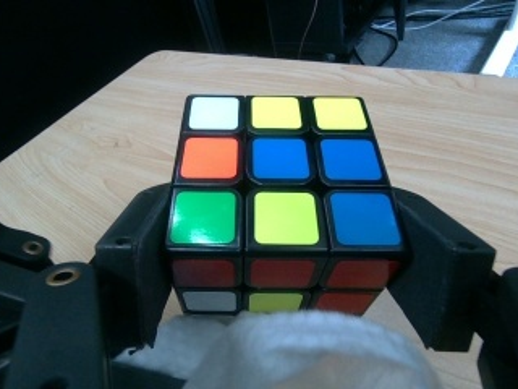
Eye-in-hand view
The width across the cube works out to 48 mm.
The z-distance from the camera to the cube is 83 mm.
